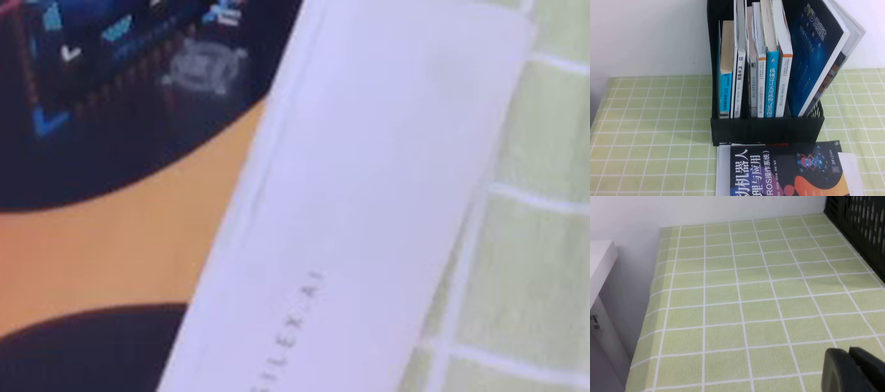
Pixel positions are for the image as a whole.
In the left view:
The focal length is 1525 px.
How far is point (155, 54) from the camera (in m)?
0.301
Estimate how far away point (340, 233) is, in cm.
28.7
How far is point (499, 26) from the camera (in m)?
0.333
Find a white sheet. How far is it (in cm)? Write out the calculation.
Pixel: (340, 231)
Endpoints: (213, 247), (422, 324)
Apparent size = √((422 - 213)² + (324 - 247)²) = 223 px
True size ≈ 4.1 cm
Depth = focal length × true size / apparent size = 1525 × 4.1 / 223 = 28.0 cm
